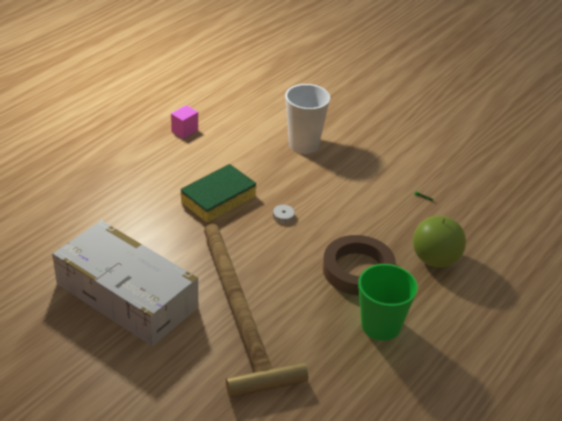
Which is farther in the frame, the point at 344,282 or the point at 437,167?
the point at 437,167

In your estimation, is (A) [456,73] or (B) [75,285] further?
(A) [456,73]

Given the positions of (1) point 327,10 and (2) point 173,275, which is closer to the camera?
(2) point 173,275

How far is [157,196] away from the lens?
5.257ft

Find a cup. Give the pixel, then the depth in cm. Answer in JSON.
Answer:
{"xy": [306, 119], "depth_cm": 165.2}

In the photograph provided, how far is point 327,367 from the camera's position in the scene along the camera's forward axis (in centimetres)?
133.5

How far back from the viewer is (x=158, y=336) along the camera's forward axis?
1.35 meters

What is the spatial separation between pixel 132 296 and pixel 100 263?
0.08 m

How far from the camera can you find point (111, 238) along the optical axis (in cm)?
142.4

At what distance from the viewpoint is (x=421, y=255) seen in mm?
1474

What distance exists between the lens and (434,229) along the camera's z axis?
1.46 m

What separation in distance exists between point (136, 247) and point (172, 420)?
28.2 cm

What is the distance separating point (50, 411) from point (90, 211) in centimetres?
40.7

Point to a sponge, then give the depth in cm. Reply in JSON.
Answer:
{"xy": [218, 192], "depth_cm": 157.1}

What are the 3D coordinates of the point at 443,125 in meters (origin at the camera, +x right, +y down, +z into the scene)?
(0.309, -0.161, 1.800)

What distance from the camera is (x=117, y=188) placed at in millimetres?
1613

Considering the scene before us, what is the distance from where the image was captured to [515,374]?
134.0 centimetres

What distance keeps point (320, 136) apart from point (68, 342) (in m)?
0.60

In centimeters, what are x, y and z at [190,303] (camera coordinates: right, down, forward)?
(-13.2, 13.6, 138.4)
